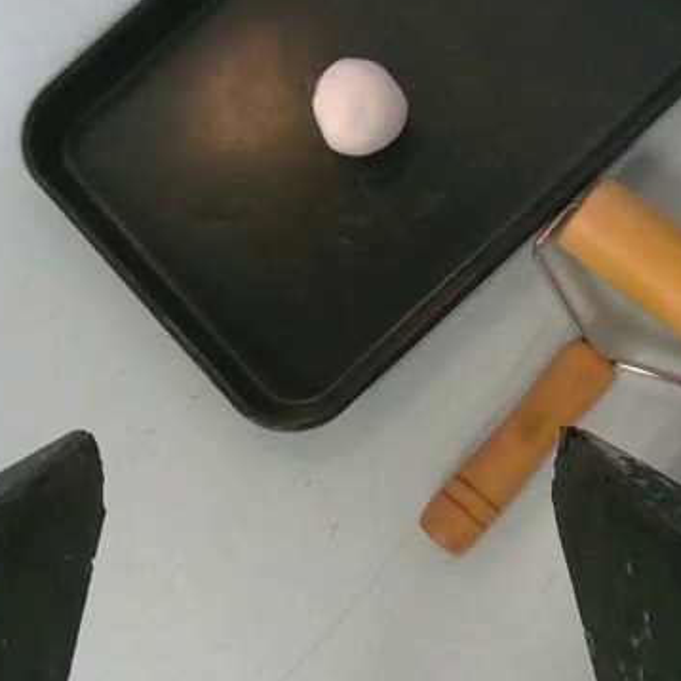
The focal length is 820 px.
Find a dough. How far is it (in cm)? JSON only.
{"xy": [360, 103], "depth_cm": 40.6}
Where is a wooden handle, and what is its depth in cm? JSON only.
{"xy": [487, 482], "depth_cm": 37.6}
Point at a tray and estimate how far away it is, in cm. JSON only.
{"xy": [544, 8], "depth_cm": 43.9}
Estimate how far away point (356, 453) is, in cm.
41.1
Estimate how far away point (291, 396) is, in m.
0.420
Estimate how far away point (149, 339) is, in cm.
43.6
